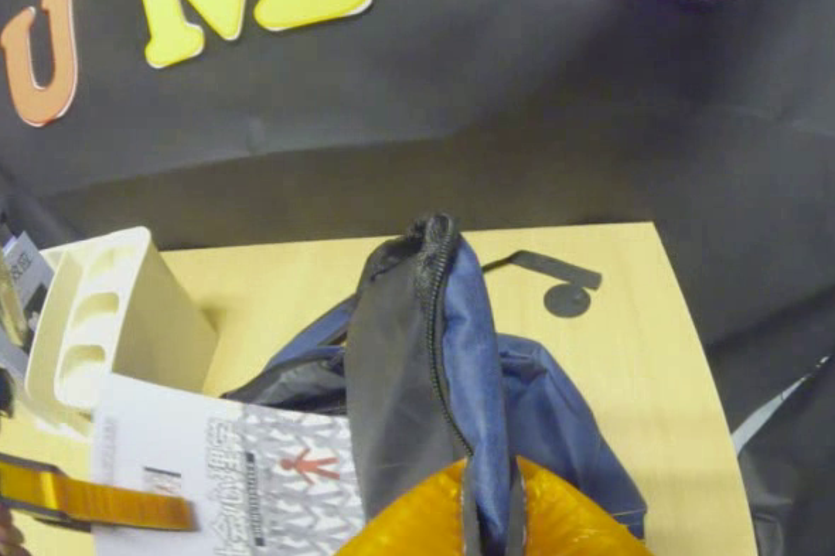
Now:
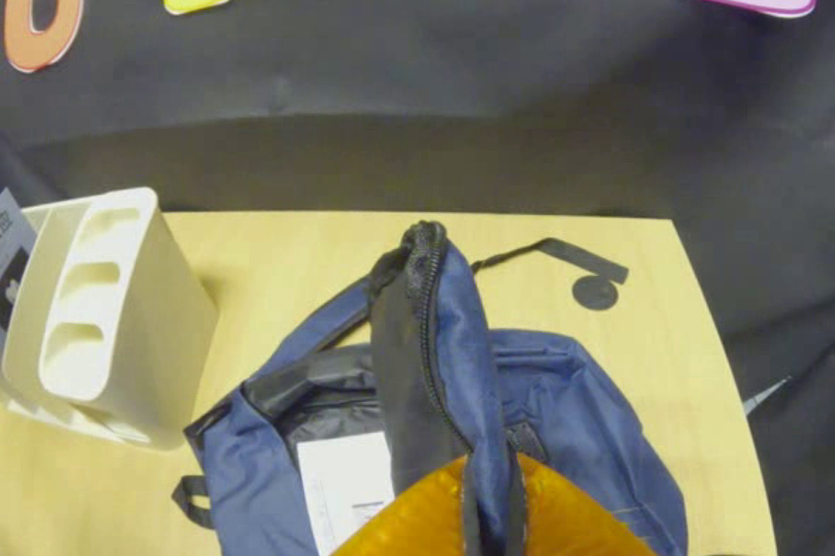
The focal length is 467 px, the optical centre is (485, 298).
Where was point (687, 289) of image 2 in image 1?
[666, 291]
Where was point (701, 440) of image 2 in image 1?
[673, 447]
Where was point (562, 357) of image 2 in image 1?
[524, 360]
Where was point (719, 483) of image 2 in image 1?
[692, 490]
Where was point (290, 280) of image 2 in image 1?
[282, 305]
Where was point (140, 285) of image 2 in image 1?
[139, 312]
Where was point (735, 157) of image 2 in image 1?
[701, 149]
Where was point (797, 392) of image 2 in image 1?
[816, 389]
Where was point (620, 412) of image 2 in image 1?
[577, 418]
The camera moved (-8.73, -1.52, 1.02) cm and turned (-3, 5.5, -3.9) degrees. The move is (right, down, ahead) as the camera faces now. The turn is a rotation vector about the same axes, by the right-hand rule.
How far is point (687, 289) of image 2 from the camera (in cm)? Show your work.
Same point in image 1: (666, 291)
Lens distortion: too large to triangulate
Depth ~ 56.1 cm
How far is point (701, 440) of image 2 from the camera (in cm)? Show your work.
Same point in image 1: (673, 447)
Lens distortion: too large to triangulate
Depth ~ 41.3 cm
